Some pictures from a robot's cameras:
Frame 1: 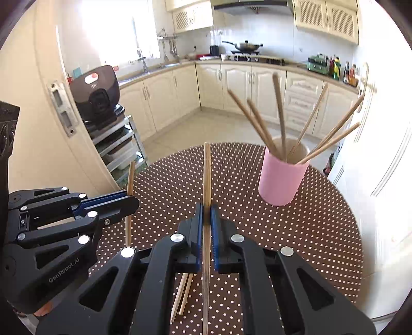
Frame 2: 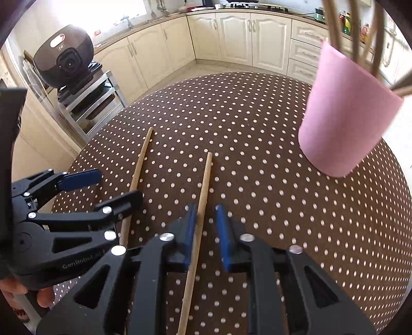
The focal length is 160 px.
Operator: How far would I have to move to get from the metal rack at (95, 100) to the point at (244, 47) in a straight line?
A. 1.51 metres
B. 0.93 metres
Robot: A. 1.51 metres
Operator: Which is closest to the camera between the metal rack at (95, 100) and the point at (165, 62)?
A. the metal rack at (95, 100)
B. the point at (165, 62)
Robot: A. the metal rack at (95, 100)
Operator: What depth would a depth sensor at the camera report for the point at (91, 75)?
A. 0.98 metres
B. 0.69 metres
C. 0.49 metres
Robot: C. 0.49 metres
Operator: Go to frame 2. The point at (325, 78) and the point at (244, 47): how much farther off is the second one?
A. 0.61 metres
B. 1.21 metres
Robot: B. 1.21 metres
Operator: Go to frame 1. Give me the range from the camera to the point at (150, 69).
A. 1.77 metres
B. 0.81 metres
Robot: A. 1.77 metres
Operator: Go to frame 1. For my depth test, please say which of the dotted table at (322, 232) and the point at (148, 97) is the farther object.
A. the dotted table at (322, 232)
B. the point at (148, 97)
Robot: B. the point at (148, 97)
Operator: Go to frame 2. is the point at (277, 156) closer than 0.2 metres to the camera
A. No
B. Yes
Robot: B. Yes
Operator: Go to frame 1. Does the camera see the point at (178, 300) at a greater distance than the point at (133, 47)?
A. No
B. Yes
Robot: A. No
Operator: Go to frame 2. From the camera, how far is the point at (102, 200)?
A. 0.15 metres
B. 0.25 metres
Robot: A. 0.15 metres
